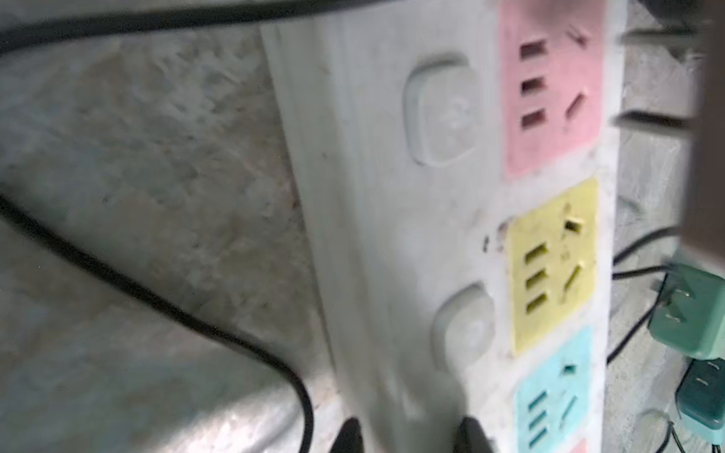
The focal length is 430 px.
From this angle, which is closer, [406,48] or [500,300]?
[406,48]

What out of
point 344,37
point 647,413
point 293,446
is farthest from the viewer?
point 647,413

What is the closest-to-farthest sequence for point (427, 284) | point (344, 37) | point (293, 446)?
point (344, 37)
point (427, 284)
point (293, 446)

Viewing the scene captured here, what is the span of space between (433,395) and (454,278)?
0.02 metres

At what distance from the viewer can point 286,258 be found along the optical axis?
0.318ft

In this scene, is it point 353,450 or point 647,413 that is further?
point 647,413

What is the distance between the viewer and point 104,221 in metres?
0.08

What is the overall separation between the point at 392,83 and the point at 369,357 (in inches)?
1.89

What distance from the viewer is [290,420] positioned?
11.0cm

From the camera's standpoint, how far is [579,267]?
4.18 inches

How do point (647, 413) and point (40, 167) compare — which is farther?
point (647, 413)

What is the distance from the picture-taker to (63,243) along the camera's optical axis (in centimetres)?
7.4

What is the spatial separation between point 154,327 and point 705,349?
9.72 inches

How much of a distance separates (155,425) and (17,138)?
55 mm

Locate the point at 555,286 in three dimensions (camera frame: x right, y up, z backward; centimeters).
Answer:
(4.8, -1.4, -10.2)

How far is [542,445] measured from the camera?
0.12 meters

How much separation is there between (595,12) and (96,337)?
112 millimetres

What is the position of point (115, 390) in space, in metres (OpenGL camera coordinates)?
(-0.044, -0.028, -0.087)

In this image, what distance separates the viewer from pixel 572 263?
0.10m

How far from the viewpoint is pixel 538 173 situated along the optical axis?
3.45 inches

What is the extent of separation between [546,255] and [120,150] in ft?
0.29

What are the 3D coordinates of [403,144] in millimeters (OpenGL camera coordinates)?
(7, 13, -68)

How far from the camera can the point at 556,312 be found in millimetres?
106
